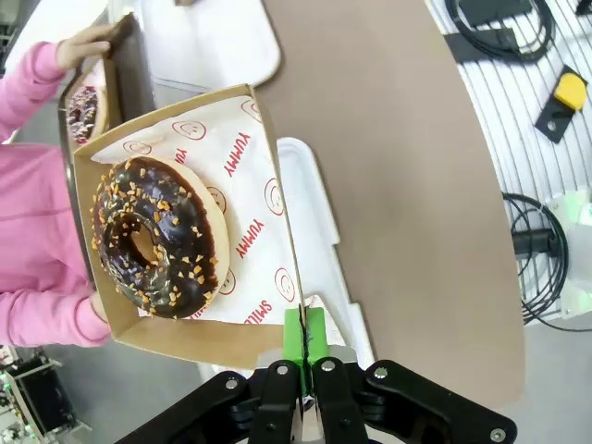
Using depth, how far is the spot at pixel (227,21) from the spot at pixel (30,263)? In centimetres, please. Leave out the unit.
61.8
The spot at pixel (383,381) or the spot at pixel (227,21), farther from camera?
spot at pixel (227,21)
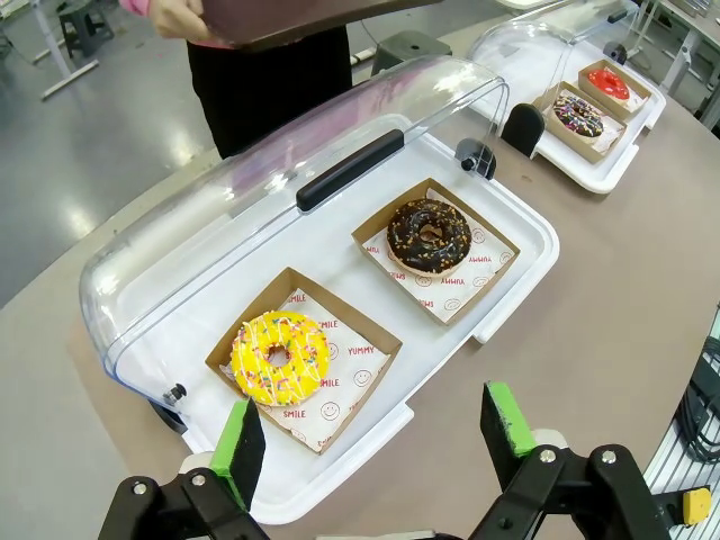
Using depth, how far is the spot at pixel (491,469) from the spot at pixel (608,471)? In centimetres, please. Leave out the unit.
31.6
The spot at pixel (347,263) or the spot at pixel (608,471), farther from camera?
spot at pixel (347,263)
